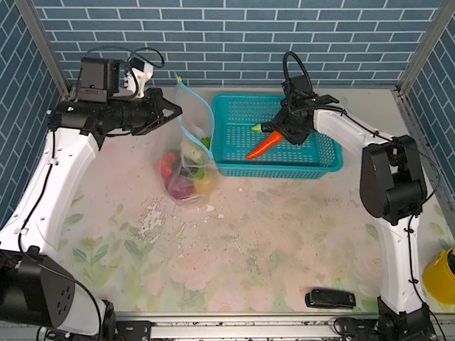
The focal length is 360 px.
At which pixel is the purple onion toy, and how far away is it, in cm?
(180, 187), 91.8 cm
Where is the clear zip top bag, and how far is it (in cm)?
(192, 176), 83.8 cm
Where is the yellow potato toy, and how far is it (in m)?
(206, 183), 0.912 m
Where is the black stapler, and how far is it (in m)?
(319, 298), 0.773 m
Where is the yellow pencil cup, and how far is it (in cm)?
(444, 281), 74.3 cm
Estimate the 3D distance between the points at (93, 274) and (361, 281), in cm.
63.4
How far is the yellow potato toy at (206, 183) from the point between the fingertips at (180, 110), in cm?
24.0
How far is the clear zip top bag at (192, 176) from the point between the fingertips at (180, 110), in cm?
17.0
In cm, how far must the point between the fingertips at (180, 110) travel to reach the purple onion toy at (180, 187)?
25.0
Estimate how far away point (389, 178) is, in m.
0.59
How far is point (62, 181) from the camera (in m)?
0.47
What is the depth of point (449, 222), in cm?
94.7
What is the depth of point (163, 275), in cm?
84.0
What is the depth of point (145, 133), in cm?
71.9
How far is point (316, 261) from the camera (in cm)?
86.7
